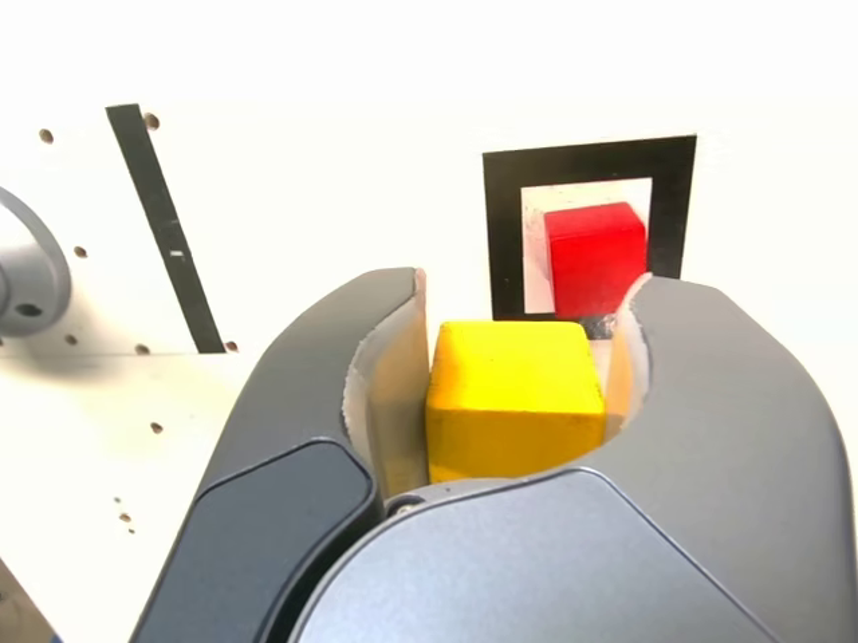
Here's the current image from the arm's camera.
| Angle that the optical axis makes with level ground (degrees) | 60 |
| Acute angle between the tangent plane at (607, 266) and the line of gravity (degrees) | 88 |
